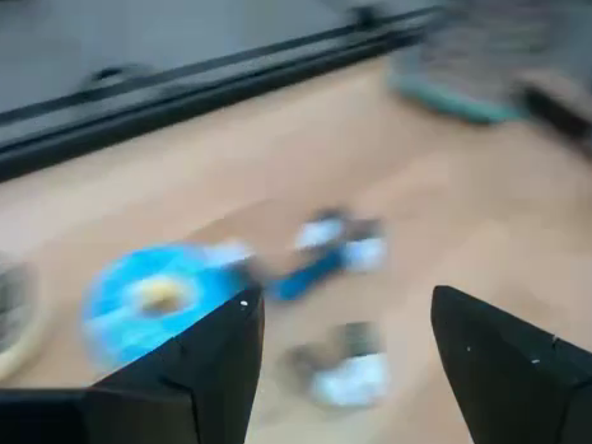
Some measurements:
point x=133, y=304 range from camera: 0.240 metres.
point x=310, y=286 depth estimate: 0.306 metres.
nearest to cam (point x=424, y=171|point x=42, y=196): Point x=42, y=196.
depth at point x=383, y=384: 0.275 metres.
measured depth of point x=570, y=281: 0.377 metres.
